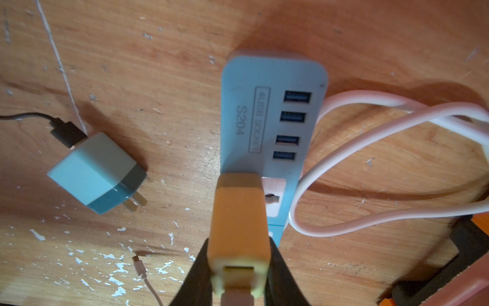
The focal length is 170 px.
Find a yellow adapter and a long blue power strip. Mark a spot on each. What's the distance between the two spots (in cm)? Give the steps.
Yellow adapter: at (238, 249), depth: about 7.1 cm
Long blue power strip: at (274, 85), depth: about 8.0 cm
Gap in the image plane: about 6.8 cm
Depth gap = 8.0 - 7.1 = 0.9 cm
Distance = sqrt(gap in the image plane^2 + depth gap^2) = sqrt(6.8^2 + 0.9^2) = 6.9 cm
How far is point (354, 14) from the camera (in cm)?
9.0
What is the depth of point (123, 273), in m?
0.234
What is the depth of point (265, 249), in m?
0.071
